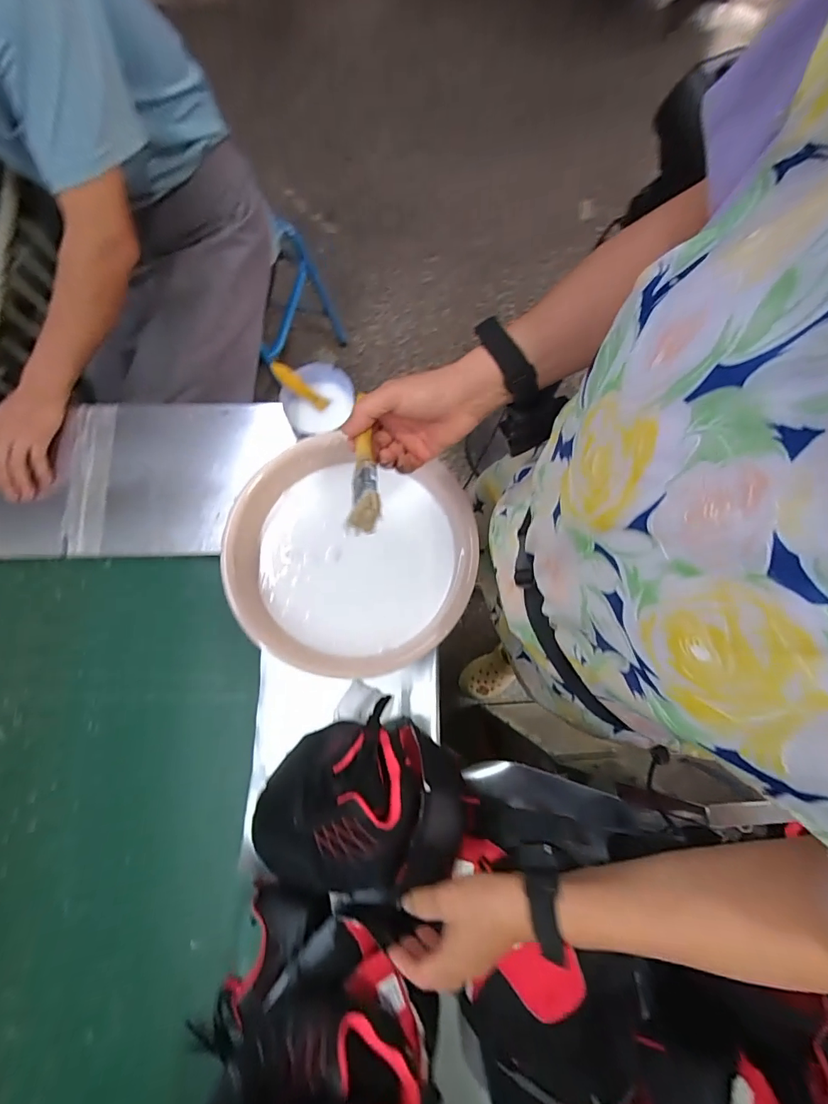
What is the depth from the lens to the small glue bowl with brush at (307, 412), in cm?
65.0
